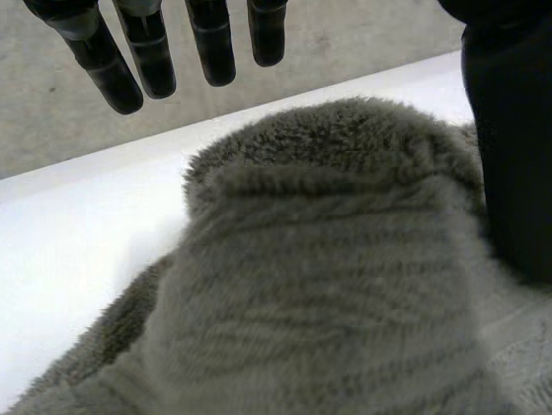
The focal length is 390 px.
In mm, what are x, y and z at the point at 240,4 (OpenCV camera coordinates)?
(-53, -305, 575)

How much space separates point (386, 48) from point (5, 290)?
66.2 cm

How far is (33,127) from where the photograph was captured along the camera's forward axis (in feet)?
1.76

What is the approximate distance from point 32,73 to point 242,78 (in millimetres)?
294

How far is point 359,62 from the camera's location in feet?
2.22

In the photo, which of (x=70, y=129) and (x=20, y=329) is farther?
(x=70, y=129)

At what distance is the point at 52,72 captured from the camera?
1.719 feet

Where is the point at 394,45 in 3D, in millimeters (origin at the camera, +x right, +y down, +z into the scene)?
(213, -291, 690)

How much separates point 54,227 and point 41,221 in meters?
0.03

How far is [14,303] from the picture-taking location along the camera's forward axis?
0.33 metres

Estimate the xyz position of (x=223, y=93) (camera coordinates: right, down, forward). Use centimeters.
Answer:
(-8.3, -18.2, 61.4)

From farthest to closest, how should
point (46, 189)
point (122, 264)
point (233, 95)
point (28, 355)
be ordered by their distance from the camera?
1. point (233, 95)
2. point (46, 189)
3. point (122, 264)
4. point (28, 355)

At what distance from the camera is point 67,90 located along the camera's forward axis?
0.54 m

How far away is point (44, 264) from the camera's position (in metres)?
0.36

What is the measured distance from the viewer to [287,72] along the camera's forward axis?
25.14 inches

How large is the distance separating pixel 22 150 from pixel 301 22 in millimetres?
462

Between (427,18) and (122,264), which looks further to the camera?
(427,18)

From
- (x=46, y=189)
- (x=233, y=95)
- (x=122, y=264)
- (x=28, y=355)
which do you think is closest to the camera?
(x=28, y=355)

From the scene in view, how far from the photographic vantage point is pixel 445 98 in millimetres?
550

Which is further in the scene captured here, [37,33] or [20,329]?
[37,33]

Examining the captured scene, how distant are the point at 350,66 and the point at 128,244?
492 millimetres

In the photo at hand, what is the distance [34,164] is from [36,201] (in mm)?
121

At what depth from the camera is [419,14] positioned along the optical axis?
687 mm
